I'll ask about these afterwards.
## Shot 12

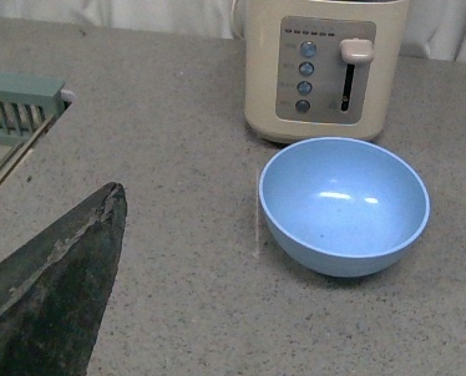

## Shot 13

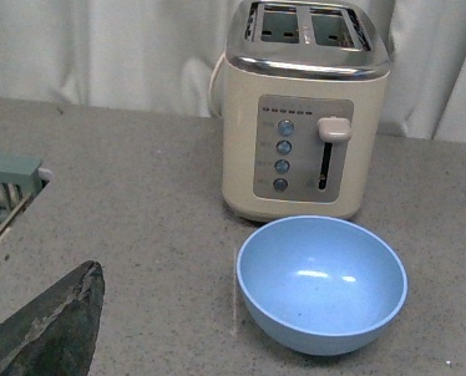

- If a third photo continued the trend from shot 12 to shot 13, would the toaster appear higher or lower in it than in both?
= lower
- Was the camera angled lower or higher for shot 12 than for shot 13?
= lower
